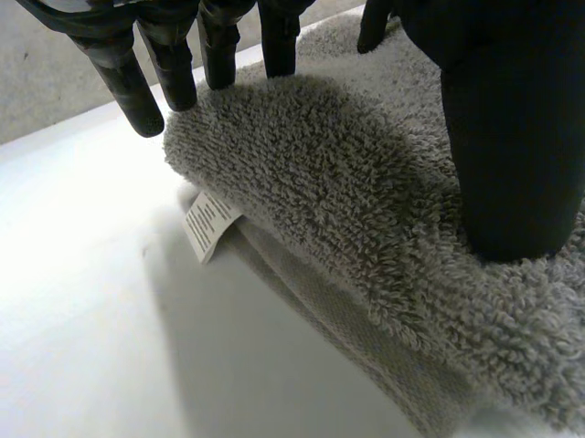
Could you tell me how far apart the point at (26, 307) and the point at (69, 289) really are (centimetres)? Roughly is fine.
3 cm.
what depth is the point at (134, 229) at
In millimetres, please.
311 mm.
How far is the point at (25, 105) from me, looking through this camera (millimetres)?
537 mm.
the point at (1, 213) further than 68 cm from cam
No.
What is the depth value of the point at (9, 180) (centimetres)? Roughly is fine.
43 cm.
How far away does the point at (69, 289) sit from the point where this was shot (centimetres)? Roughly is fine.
26 cm.
